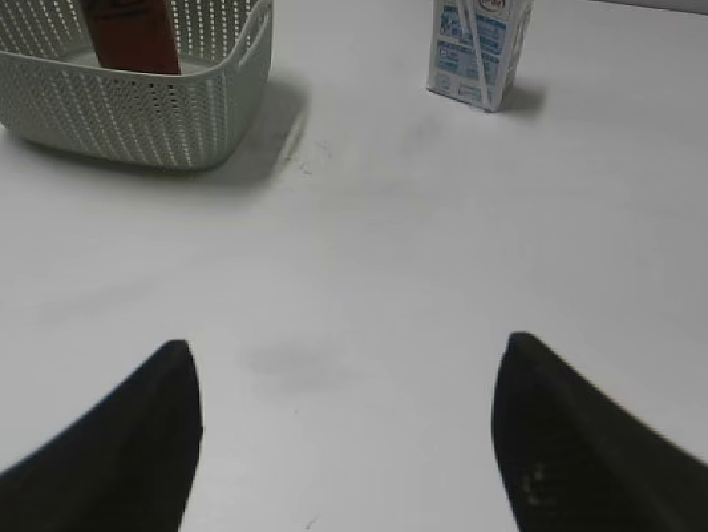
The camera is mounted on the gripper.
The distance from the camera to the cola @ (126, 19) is forty-one centimetres.
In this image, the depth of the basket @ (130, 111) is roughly forty centimetres.
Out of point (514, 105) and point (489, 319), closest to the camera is point (489, 319).
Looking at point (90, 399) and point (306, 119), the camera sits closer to point (90, 399).
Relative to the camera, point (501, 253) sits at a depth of forty-two centimetres.
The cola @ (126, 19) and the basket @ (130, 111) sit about six centimetres from each other.
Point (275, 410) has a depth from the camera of thirty-four centimetres.
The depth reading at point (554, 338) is thirty-eight centimetres.
